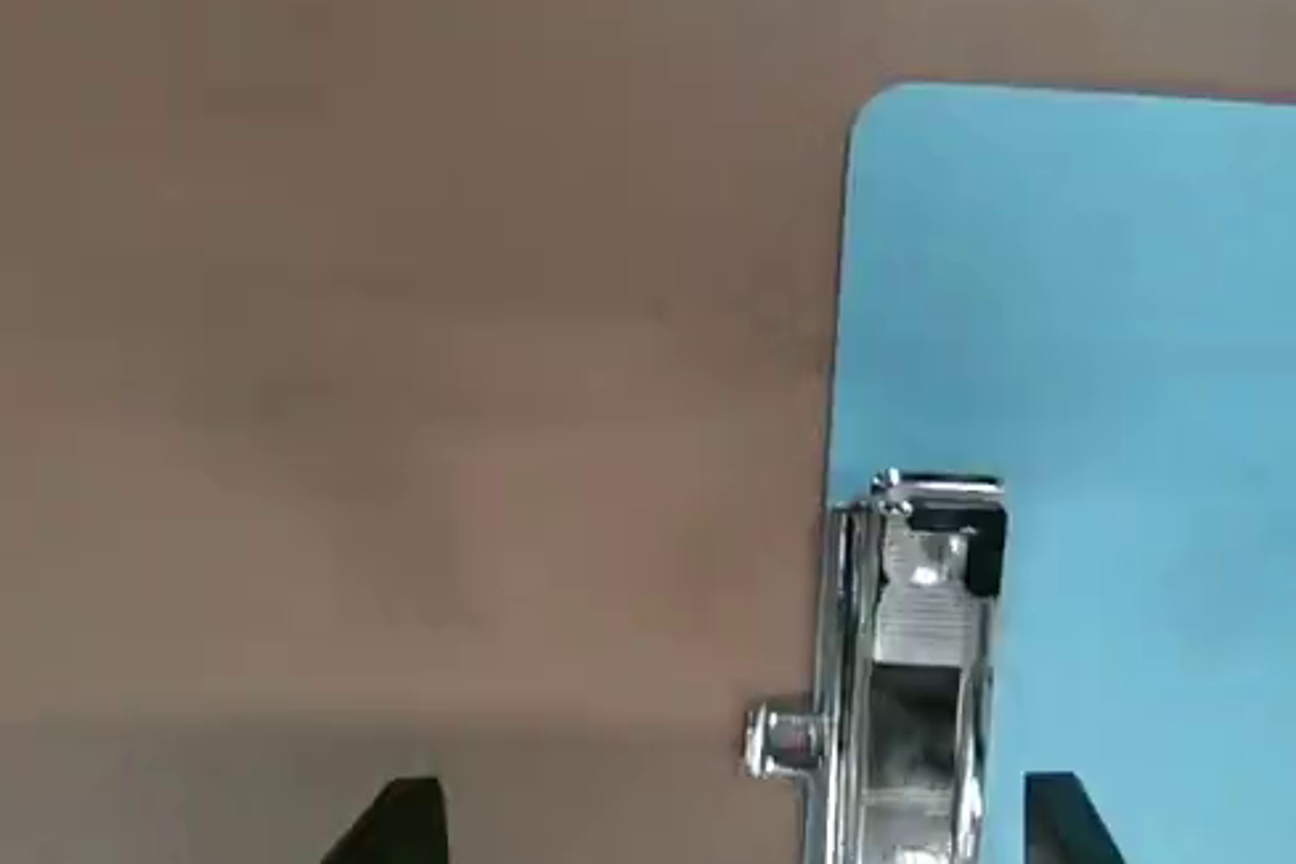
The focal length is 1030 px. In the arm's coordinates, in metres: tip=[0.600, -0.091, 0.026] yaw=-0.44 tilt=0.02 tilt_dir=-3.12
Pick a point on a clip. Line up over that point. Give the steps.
Clip: at (910, 740)
Where the gripper would land: (753, 735)
Gap right in the picture ≈ 0.026 m
Gap up in the picture ≈ 0.000 m
Picture right, in the arm's axes = (cos(yaw), sin(yaw)) = (cos(-0.44), sin(-0.44)) = (0.905, -0.426)
Picture up, in the arm's axes = (-sin(yaw), cos(yaw)) = (0.426, 0.905)
Move = gap right * picture right + gap up * picture up = 0.026 * (0.905, -0.426) + 0.000 * (0.426, 0.905) = (0.024, -0.011) m
New position = tip + move = (0.600, -0.091) + (0.024, -0.011) = (0.624, -0.102) m
Length of the move = sqrt(0.024^2 + (-0.011)^2) = 0.026 m
Lined up to begin with (within 0.02 m)? 0.026 >= 0.02, so no
